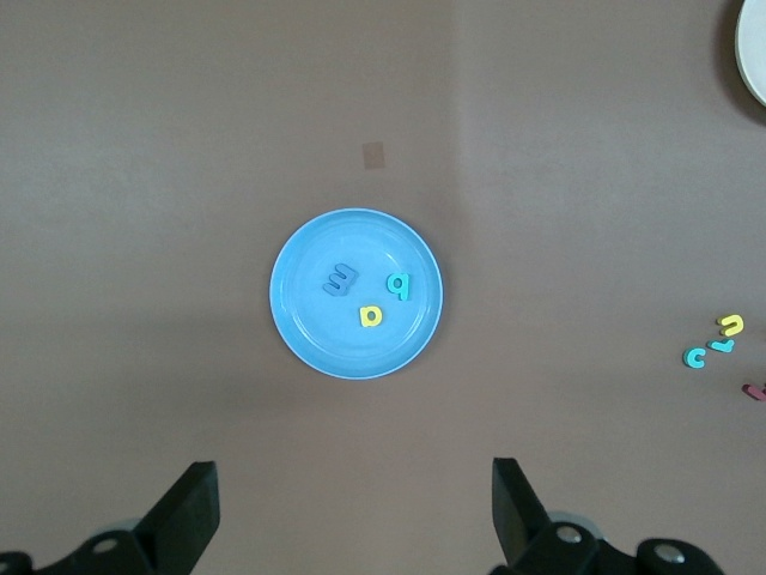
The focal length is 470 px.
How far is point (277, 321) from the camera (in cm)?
53.6
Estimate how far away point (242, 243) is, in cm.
54.9
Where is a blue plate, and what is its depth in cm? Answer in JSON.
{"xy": [309, 327], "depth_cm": 55.3}
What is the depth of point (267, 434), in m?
0.577
